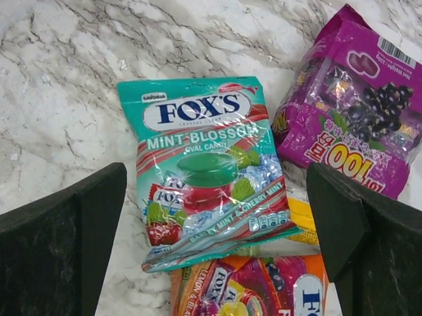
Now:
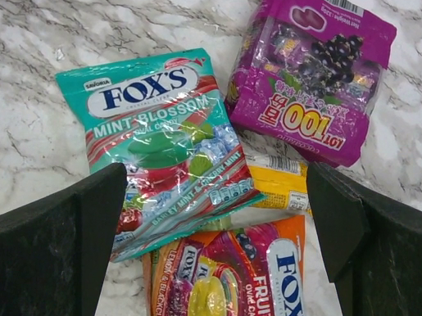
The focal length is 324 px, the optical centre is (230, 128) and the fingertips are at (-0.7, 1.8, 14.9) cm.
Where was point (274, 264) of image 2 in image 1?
[300, 300]
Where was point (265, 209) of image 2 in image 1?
[296, 242]
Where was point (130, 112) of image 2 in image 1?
[183, 129]
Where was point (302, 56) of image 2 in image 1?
[354, 99]
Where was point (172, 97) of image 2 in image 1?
[224, 120]
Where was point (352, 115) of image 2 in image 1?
[395, 162]
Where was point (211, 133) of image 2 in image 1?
[257, 161]
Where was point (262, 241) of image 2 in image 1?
[290, 273]
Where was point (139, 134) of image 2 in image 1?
[189, 152]
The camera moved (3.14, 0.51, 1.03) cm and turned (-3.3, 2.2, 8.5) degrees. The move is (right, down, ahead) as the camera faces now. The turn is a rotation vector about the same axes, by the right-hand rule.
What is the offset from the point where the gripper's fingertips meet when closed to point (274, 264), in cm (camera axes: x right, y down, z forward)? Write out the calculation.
Match in image 1: (300, 300)
Lens distortion: small
With the camera's turn undone = (300, 300) rotated by (3.3, -2.2, -8.5) degrees = (308, 265)
Shift in x = 308 - 274 = 34 px
Pixels from centre = 308 - 230 = 78 px
Depth = (focal length * move right - pixels from centre * move ahead) / shift = (324 * 3.14 - 78 * 1.03) / 34 = (1017.36 - 80.34) / 34 = 937.02 / 34 = 27.6 cm
Right of the camera = (x - centre x) * depth / focal length = (274 - 230) * 27.6 / 324 = 3.7 cm
Down from the camera = (y - centre y) * depth / focal length = (264 - 128) * 27.6 / 324 = 11.6 cm
Offset = (right, down, depth) - fingertips = (3.7, 11.6, 27.6) - (-0.7, 1.8, 14.9) = (4.4, 9.8, 12.7) cm
Between the fingers? no
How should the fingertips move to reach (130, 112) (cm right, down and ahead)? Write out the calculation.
Match in image 1: (183, 129)
Lens distortion: small
With the camera's turn undone = (183, 129) rotated by (3.3, -2.2, -8.5) degrees = (169, 118)
Shift in x = 169 - 130 = 39 px
Pixels from centre = 169 - 230 = -61 px
Depth = (focal length * move right - pixels from centre * move ahead) / shift = (324 * 3.14 - (-61) * 1.03) / 39 = (1017.36 - (-62.83)) / 39 = 1080.19 / 39 = 27.7 cm
Right of the camera = (x - centre x) * depth / focal length = (130 - 230) * 27.7 / 324 = -8.5 cm
Down from the camera = (y - centre y) * depth / focal length = (112 - 128) * 27.7 / 324 = -1.4 cm
Offset = (right, down, depth) - fingertips = (-8.5, -1.4, 27.7) - (-0.7, 1.8, 14.9) = (-7.8, -3.2, 12.8) cm
Between the fingers? no
